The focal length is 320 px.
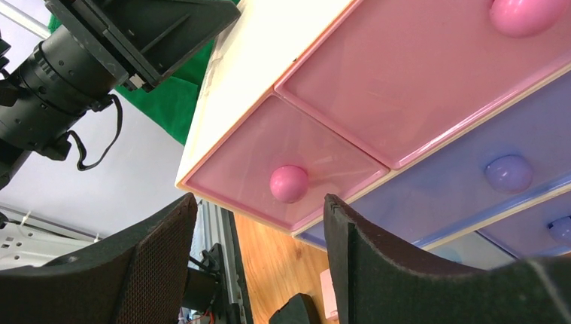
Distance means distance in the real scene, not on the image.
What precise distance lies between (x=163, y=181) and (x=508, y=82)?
75.2 centimetres

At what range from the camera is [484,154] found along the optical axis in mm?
157

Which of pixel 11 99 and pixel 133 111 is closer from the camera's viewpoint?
pixel 11 99

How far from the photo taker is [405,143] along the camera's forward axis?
147mm

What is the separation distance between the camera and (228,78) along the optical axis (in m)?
0.183

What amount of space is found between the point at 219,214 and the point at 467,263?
1.786 ft

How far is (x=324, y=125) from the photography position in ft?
0.453

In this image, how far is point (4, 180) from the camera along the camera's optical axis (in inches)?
11.13

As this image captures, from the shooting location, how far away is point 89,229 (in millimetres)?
776

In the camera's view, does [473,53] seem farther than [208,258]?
No

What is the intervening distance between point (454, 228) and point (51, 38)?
1.022 feet

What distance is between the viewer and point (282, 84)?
0.123m

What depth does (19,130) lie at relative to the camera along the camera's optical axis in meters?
0.249

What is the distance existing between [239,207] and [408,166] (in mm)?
90

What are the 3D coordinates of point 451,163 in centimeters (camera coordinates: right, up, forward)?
(8.2, -0.1, 16.2)

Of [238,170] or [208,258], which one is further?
[208,258]

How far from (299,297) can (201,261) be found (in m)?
0.312

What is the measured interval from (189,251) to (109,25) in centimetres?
17.8

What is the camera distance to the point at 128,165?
0.723 m

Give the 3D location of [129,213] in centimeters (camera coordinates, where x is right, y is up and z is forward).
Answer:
(-38.8, -12.8, 78.7)

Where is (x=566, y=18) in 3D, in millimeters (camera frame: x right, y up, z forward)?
(91, 46, 107)

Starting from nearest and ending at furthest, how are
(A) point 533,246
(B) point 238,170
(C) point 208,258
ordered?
(B) point 238,170
(A) point 533,246
(C) point 208,258

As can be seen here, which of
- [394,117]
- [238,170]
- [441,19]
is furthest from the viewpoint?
[238,170]
